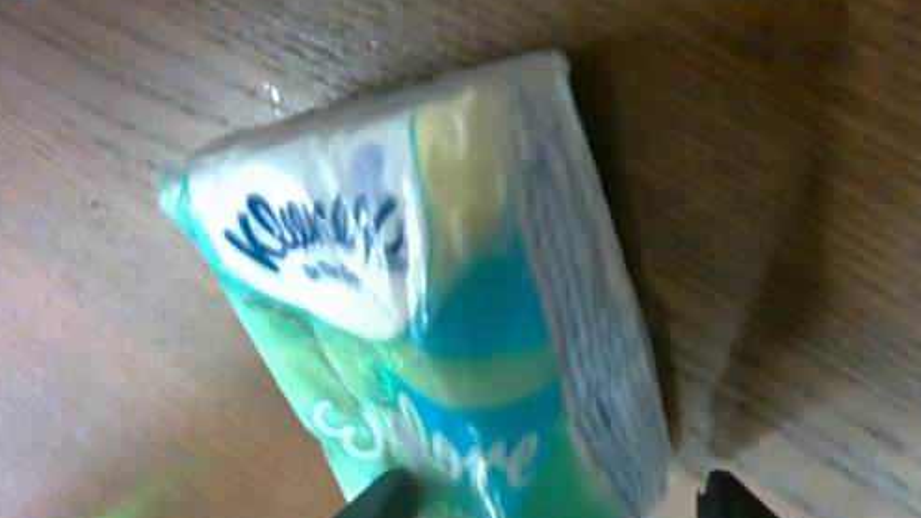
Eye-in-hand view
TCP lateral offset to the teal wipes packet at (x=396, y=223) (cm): left 1.6
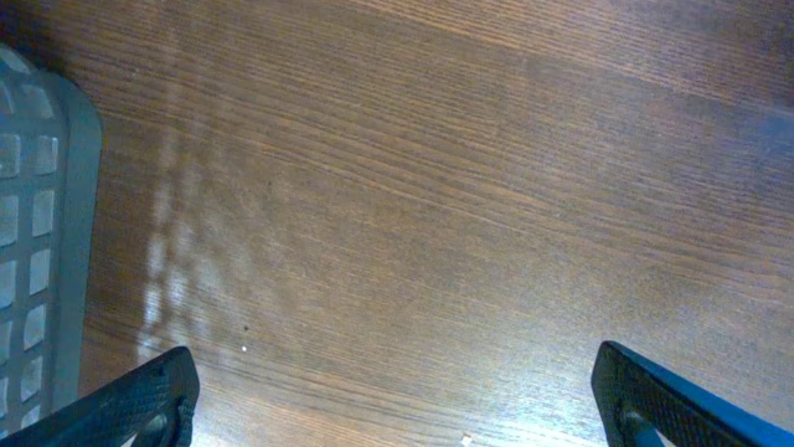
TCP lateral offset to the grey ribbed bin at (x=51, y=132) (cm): left 19.6
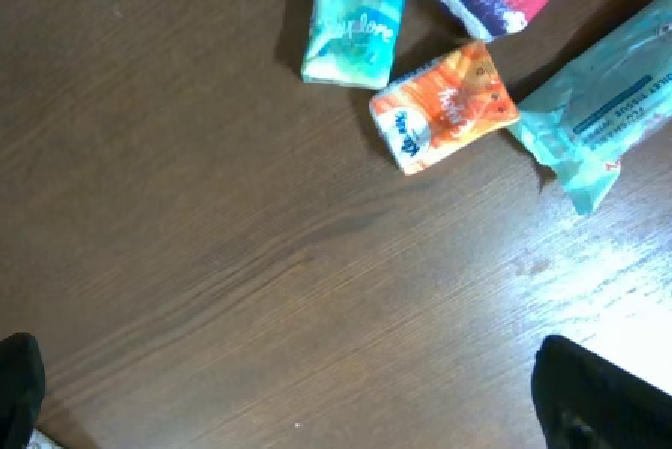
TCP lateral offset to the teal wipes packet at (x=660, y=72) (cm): right 21.1
